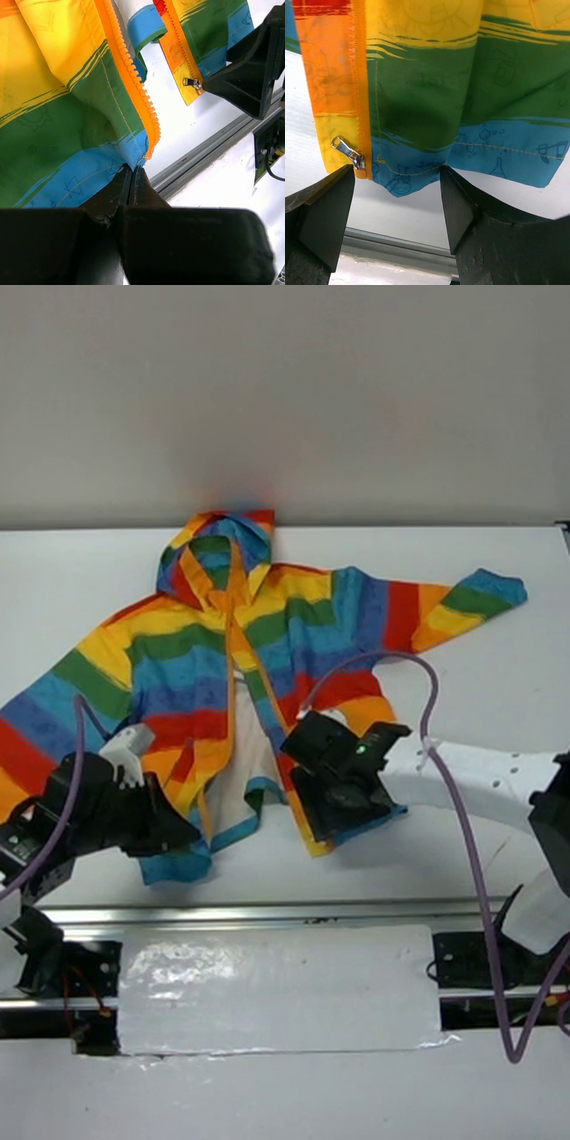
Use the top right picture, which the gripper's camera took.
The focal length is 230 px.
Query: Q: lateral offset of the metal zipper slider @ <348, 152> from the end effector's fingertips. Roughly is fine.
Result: Left by 3 centimetres
